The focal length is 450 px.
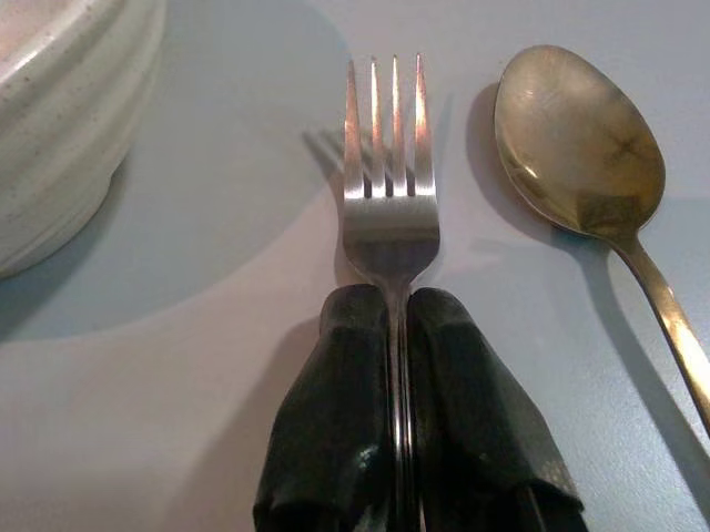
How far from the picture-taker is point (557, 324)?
0.361 feet

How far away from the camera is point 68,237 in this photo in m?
0.12

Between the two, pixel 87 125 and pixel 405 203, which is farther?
pixel 405 203

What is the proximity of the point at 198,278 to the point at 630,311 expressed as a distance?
110 mm

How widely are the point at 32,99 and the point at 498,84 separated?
0.12 m

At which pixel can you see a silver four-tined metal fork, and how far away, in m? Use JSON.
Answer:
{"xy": [387, 167], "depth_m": 0.122}

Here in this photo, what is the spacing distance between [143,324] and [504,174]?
10.6 cm

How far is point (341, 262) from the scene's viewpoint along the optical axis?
4.66 inches

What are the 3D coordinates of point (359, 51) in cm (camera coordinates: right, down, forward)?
(0.1, -7.3, 15.1)

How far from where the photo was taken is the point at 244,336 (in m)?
0.11

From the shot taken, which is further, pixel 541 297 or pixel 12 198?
pixel 541 297

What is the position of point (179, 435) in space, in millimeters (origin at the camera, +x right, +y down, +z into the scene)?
(-41, 38, 102)

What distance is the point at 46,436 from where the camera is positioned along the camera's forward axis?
104 millimetres

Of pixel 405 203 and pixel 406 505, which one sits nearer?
pixel 406 505

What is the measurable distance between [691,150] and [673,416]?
76 millimetres

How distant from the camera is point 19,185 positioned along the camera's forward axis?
8.0cm

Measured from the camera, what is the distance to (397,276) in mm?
108

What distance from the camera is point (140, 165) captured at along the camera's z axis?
0.449ft
